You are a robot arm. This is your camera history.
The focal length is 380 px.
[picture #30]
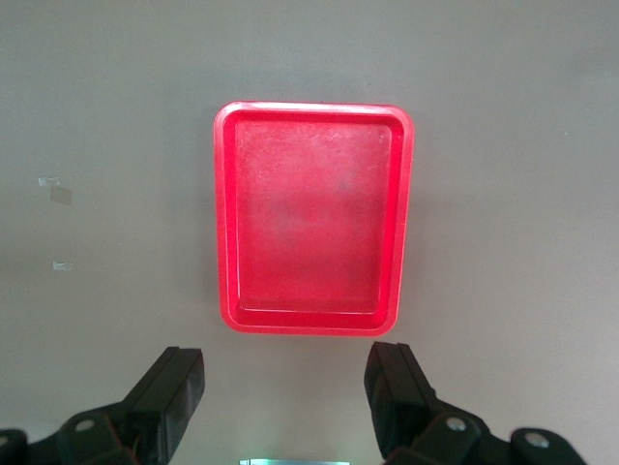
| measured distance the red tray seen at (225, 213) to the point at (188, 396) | 14.4 inches. |
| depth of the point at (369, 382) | 8.3 inches. |
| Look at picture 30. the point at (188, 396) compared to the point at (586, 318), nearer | The point at (188, 396). |
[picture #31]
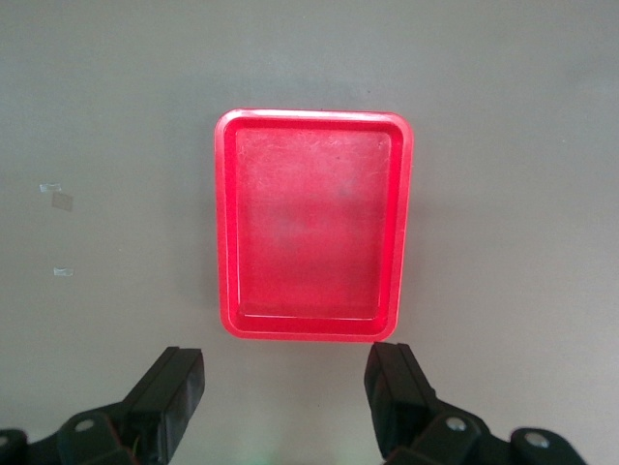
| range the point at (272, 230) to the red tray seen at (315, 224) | 2.6 inches. |
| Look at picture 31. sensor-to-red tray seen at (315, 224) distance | 21.8 inches. |
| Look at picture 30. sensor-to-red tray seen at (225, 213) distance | 20.7 inches. |
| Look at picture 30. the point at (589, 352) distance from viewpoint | 23.4 inches. |
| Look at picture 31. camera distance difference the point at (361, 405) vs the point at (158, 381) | 18.0 inches. |
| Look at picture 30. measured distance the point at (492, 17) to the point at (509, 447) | 20.6 inches. |
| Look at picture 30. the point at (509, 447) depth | 5.3 inches. |
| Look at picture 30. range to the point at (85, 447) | 4.9 inches. |
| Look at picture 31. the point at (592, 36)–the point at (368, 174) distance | 13.3 inches. |
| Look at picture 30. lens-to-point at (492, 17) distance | 18.9 inches. |
